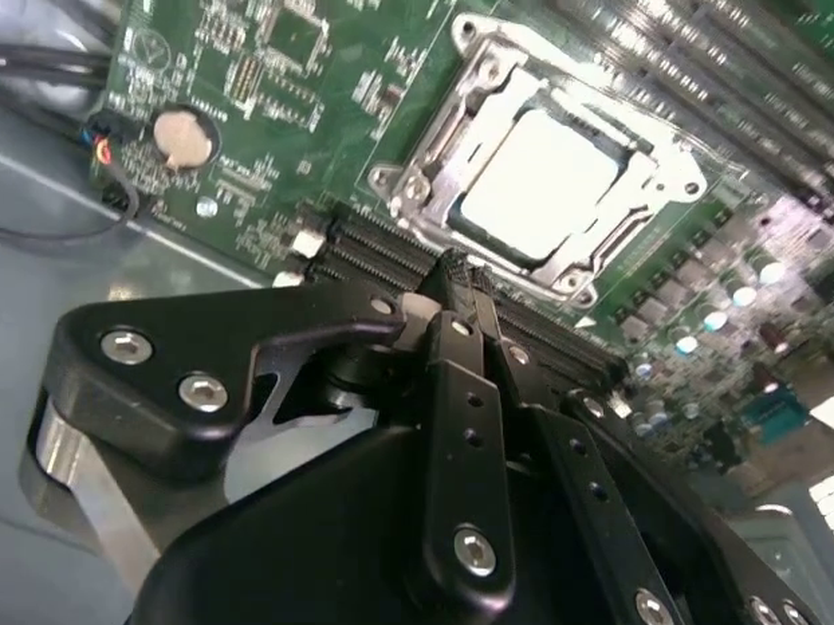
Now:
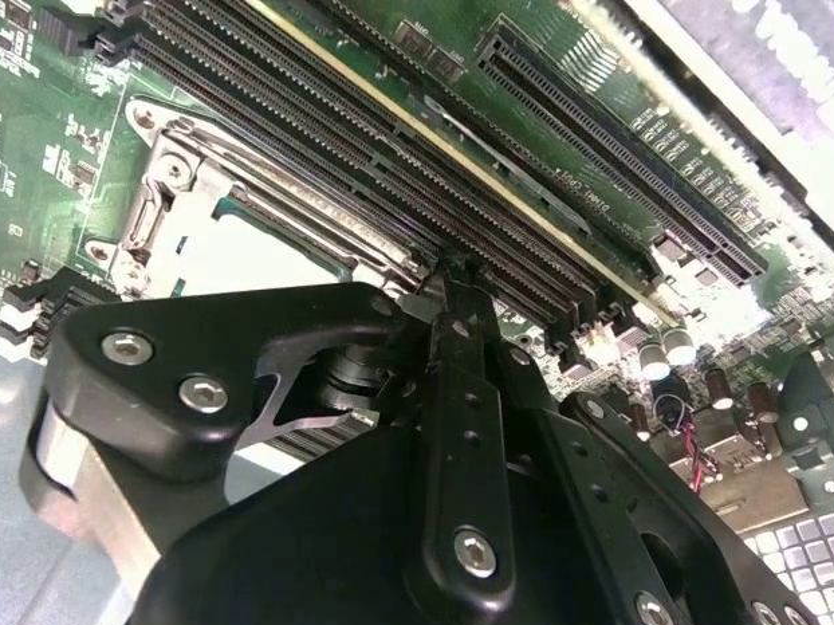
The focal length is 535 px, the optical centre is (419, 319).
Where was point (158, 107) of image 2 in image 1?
[482, 18]
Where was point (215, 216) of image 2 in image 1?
[516, 118]
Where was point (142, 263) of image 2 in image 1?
[429, 179]
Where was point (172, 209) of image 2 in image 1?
[477, 114]
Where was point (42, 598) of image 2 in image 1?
hidden
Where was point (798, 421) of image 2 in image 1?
out of view
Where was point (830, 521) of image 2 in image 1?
out of view
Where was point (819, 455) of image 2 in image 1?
out of view
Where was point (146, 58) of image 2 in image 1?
out of view
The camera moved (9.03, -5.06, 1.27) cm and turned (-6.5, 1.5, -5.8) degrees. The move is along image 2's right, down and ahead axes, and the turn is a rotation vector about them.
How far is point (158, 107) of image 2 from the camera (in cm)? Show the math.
Same point in image 1: (482, 18)
Lens distortion: small
With the camera's turn undone = (482, 18) rotated by (6.5, -1.5, 5.8) degrees = (507, -58)
Shift in x = 507 - 158 = 349 px
Pixels from centre = 507 - 419 = 88 px
Depth = (focal length · move right - pixels from centre · move ahead) / shift = (535 · 9.03 - 88 · 1.27) / 349 = (4831.05 - 111.76) / 349 = 4719.29 / 349 = 13.5 cm
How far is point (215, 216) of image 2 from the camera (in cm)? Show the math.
Same point in image 1: (516, 118)
Lens distortion: small
With the camera's turn undone = (516, 118) rotated by (6.5, -1.5, 5.8) degrees = (530, 58)
Shift in x = 530 - 215 = 315 px
Pixels from centre = 530 - 419 = 111 px
Depth = (focal length · move right - pixels from centre · move ahead) / shift = (535 · 9.03 - 111 · 1.27) / 315 = (4831.05 - 140.97) / 315 = 4690.08 / 315 = 14.9 cm
